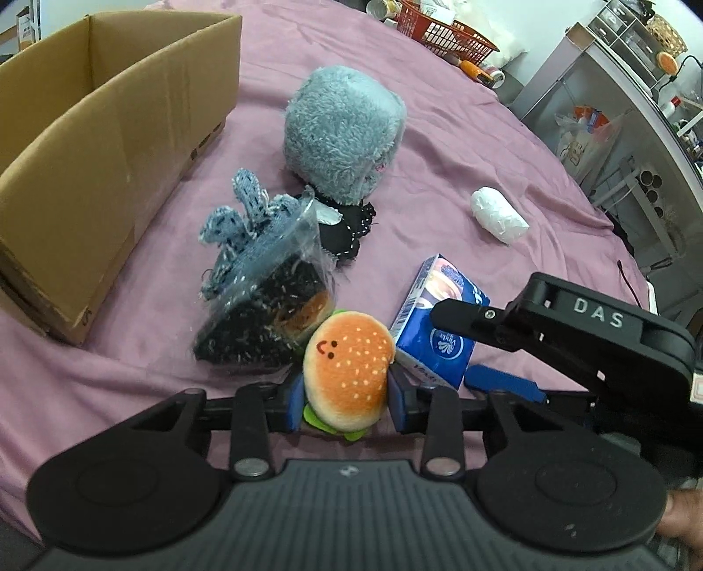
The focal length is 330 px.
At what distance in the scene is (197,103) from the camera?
149 millimetres

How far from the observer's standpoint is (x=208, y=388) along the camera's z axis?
0.132 metres

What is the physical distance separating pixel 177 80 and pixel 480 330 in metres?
0.187

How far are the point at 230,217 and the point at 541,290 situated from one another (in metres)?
0.121

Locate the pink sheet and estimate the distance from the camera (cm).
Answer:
(439, 145), 25.9 cm

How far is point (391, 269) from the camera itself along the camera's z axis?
20.2 centimetres

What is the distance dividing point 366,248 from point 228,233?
0.335 ft

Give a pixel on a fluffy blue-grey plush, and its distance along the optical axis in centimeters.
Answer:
[343,131], 15.7 centimeters

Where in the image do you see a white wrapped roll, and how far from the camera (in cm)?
[498, 215], 22.9 cm

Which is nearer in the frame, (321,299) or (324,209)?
(321,299)

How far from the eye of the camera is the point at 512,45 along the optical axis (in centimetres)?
61.9

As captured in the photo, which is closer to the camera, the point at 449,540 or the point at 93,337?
the point at 449,540

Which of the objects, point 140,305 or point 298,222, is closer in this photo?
point 298,222

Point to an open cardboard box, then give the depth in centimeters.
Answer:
[101,145], 8.8 centimeters

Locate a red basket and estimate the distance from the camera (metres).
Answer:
[444, 26], 0.415 metres

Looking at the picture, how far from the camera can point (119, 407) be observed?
4.53 inches

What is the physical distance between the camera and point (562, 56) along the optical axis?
1.133 feet

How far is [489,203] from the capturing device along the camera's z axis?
233mm

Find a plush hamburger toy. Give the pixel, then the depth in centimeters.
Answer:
[349, 366], 12.4 centimeters

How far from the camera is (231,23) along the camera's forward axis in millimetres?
135

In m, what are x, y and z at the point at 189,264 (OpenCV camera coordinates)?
(-0.084, -0.015, 0.158)

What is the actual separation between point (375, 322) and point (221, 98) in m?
0.172

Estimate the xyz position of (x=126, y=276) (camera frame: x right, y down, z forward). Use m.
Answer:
(-0.114, -0.008, 0.141)
